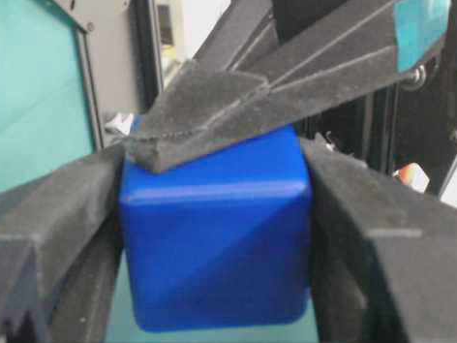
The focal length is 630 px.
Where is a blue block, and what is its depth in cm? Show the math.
Pixel: (215, 229)
Edge pixels: (126, 249), (309, 222)
Apparent size = √((309 − 126)² + (249 − 222)²) = 185 px
Real size ≈ 3.7 cm
Depth = focal length × real size ÷ apparent size = 630 × 3.7 ÷ 185 = 12.6 cm
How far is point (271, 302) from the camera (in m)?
0.13
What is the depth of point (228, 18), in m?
0.17
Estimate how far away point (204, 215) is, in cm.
12.3
